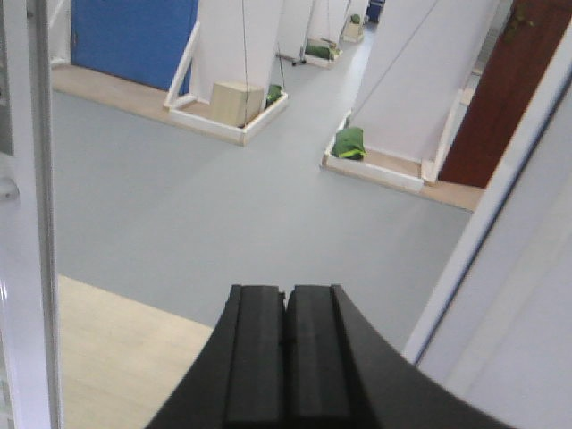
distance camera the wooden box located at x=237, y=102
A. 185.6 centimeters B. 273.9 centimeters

B. 273.9 centimeters

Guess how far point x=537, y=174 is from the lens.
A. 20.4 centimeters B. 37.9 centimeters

B. 37.9 centimeters

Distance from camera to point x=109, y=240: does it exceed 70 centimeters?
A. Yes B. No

A. Yes

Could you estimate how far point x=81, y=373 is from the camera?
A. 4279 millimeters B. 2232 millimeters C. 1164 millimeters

C. 1164 millimeters

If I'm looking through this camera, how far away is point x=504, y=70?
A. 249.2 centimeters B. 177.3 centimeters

A. 249.2 centimeters

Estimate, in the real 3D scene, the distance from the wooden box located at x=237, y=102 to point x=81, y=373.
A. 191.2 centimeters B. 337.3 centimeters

A. 191.2 centimeters

